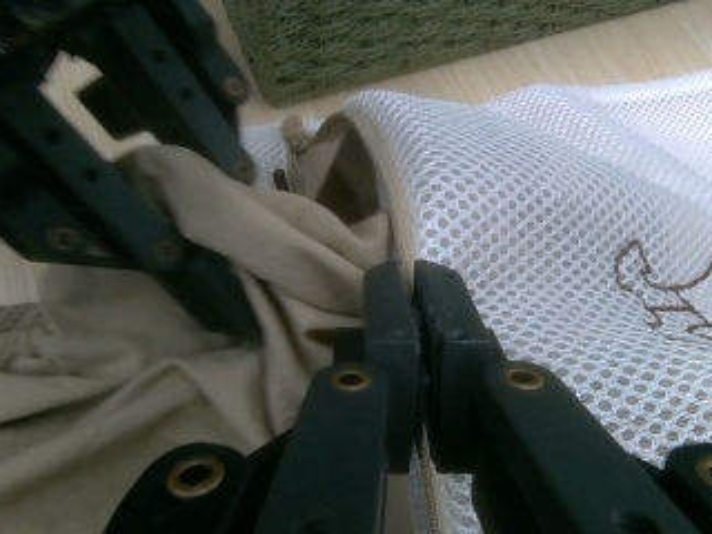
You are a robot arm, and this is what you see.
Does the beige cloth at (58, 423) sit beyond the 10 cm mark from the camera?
yes
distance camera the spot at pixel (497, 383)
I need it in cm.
6.8 cm
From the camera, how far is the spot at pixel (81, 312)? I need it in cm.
18.5 cm
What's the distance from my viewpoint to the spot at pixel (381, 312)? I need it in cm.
8.7 cm
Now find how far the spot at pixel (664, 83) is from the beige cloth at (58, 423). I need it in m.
0.375 m
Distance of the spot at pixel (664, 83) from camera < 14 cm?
no
